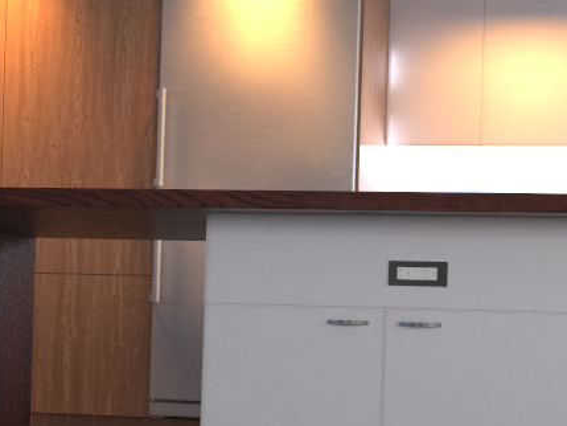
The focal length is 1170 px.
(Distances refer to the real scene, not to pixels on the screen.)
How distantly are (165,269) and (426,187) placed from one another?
4.75 ft

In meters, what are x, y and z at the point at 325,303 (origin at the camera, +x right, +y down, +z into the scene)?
(0.12, 0.25, 3.22)

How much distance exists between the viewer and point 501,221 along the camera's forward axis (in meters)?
3.10

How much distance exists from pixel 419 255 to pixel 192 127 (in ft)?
8.61

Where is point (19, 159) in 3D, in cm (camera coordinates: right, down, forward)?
(-126, -25, 591)

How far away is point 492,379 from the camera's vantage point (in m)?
3.07

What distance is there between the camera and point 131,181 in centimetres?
573

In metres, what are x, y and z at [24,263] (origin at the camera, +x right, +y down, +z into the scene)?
(-0.96, 0.20, 4.54)

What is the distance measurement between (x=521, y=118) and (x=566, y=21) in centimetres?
52

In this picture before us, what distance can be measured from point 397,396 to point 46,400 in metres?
3.00

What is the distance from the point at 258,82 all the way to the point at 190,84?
0.33 meters

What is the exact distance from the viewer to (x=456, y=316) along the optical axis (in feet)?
10.2

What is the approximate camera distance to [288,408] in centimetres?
322

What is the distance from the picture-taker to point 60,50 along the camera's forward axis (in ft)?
19.4

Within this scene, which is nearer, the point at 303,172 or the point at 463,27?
the point at 303,172

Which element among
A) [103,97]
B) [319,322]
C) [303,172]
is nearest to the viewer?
[319,322]

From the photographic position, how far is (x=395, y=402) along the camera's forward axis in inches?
123

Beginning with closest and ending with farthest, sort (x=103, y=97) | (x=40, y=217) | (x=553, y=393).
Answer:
(x=553, y=393)
(x=40, y=217)
(x=103, y=97)

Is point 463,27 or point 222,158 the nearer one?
point 222,158

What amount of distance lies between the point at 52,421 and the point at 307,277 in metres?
2.92

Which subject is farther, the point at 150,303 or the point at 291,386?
the point at 150,303

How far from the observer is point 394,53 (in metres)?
5.99

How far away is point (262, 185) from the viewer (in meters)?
5.47
